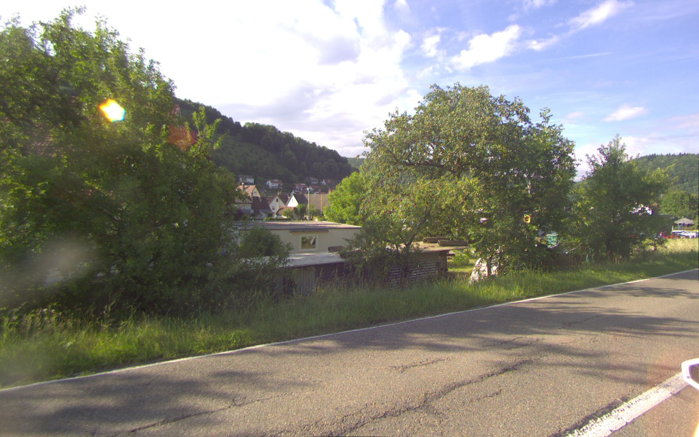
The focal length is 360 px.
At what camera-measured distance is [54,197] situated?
197 inches

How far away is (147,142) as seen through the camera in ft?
17.5

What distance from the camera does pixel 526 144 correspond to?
1202 centimetres

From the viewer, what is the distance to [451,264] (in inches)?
811

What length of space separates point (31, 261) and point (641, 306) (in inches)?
396

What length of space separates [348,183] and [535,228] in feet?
107

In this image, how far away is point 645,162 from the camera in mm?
15677

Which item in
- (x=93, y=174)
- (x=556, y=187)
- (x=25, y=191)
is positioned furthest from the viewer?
(x=556, y=187)

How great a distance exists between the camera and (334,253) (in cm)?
971

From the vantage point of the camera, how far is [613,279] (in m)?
9.57

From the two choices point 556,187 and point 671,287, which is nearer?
point 671,287

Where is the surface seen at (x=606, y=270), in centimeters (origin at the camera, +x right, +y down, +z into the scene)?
(755, 140, 1064)

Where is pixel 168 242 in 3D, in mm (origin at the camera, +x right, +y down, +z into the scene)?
(-2777, 307, 5426)

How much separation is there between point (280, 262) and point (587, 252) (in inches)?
565

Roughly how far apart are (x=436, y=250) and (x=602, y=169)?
10361 millimetres

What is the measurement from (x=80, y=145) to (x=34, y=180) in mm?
877

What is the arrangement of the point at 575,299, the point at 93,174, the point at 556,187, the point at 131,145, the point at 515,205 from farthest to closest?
the point at 515,205
the point at 556,187
the point at 575,299
the point at 93,174
the point at 131,145

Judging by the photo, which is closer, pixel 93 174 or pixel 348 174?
pixel 93 174

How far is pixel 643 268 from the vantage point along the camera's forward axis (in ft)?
37.2

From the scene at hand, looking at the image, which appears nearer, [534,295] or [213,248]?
[213,248]

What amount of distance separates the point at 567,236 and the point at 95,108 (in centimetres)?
1653

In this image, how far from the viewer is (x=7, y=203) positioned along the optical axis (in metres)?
4.76

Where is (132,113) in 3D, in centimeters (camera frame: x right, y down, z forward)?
(-359, -170, 586)
